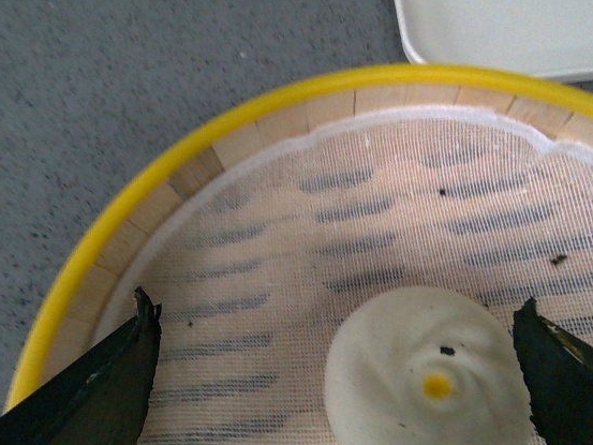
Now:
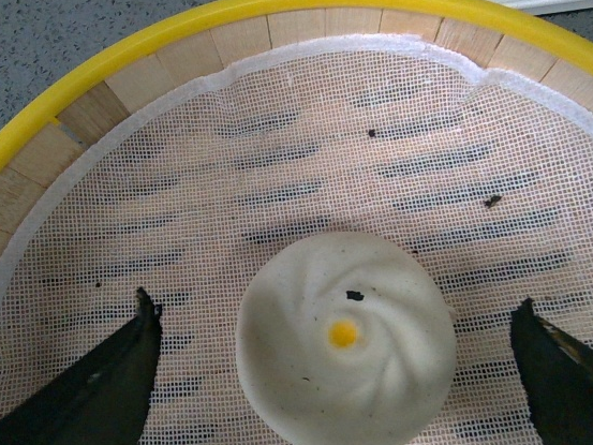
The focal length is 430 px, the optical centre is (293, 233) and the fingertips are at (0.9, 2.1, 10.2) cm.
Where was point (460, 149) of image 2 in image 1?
[526, 210]
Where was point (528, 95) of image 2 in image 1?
out of view
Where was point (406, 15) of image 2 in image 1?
[482, 92]
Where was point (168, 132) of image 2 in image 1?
[255, 186]
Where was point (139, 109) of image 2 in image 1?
[234, 167]
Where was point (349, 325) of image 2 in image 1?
[443, 378]
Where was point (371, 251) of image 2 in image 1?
[456, 308]
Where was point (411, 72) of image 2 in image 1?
[481, 139]
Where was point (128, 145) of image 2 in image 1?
[219, 197]
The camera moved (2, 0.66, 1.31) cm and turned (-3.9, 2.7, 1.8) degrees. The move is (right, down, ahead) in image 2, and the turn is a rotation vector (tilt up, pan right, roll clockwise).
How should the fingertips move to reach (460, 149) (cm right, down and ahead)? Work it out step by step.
Match in image 1: (526, 210)
Lens distortion: small
With the camera's turn undone = (526, 210) rotated by (3.9, -2.7, -1.8) degrees = (501, 175)
Disparity in x = 501 - 460 = 41 px
Pixels from centre = 501 - 293 = 208 px
Depth = (focal length * move right - pixels from centre * move ahead) / disparity = (430 * 2 - 208 * 1.31) / 41 = (860 - 272.48) / 41 = 587.52 / 41 = 14.3 cm
Right of the camera = (x - centre x) * depth / focal length = (460 - 293) * 14.3 / 430 = 5.6 cm
Down from the camera = (y - centre y) * depth / focal length = (149 - 233) * 14.3 / 430 = -2.8 cm
From the fingertips = (right, down, depth) - fingertips = (5.6, -2.8, 14.3) - (0.9, 2.1, 10.2) = (4.7, -4.9, 4.1) cm
Is that point where the fingertips would close? no
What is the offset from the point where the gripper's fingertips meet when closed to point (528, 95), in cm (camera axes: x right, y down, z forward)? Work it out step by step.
Match in image 1: out of view, so can't triangulate
Depth: about 12.6 cm
Right of the camera = (x - centre x) * depth / focal length = (528 - 293) * 12.6 / 430 = 6.9 cm
Down from the camera = (y - centre y) * depth / focal length = (95 - 233) * 12.6 / 430 = -4.0 cm
From the fingertips = (right, down, depth) - fingertips = (6.9, -4.0, 12.6) - (0.9, 2.1, 10.2) = (6.0, -6.1, 2.4) cm
Is that point where the fingertips would close? no
